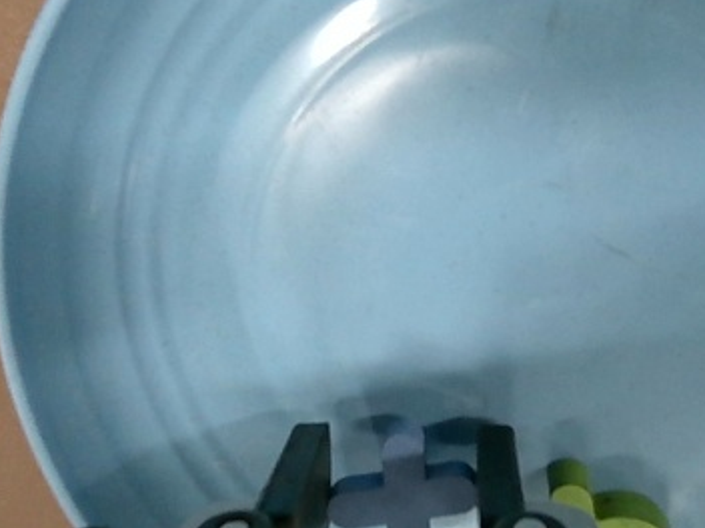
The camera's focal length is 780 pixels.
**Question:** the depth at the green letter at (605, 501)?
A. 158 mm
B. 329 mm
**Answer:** A.

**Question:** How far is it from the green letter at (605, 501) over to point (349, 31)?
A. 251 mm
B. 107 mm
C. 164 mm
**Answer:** B.

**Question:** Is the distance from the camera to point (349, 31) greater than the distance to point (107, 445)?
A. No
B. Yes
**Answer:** A.

